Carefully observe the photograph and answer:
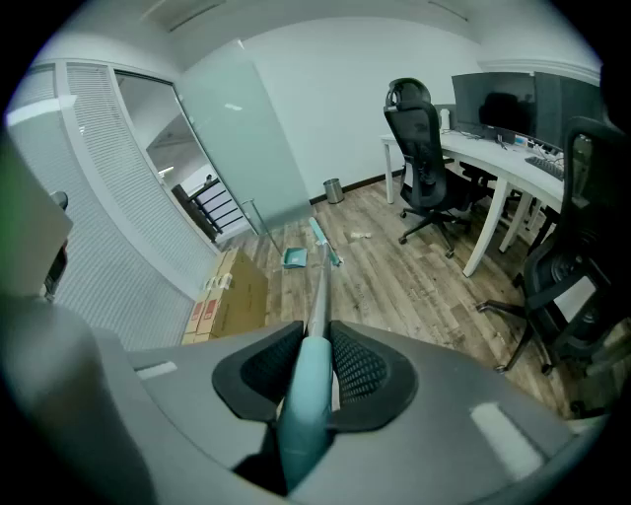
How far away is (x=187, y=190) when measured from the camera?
2.060 metres

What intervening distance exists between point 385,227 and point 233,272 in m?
1.368

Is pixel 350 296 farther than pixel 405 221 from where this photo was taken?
No

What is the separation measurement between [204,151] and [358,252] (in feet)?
6.888

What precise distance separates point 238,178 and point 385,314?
2.057 metres

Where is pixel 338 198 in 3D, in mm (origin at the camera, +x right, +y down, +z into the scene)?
(287, -703, 2028)

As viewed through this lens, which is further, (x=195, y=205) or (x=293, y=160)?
(x=195, y=205)

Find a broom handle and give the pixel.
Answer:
(308, 390)

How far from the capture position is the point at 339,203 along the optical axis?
2.022 m

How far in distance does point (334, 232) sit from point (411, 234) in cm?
75.8

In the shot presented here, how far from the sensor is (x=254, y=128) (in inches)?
51.21

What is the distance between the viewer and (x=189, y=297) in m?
0.779

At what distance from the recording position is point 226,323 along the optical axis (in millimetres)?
692

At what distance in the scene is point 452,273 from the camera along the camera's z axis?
32.09 inches

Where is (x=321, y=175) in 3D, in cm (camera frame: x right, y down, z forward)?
(5.0, -105.6, 200.8)

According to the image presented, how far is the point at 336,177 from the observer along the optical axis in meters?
2.050

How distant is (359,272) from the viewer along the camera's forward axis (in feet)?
3.636

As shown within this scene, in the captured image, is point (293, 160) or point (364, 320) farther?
point (293, 160)
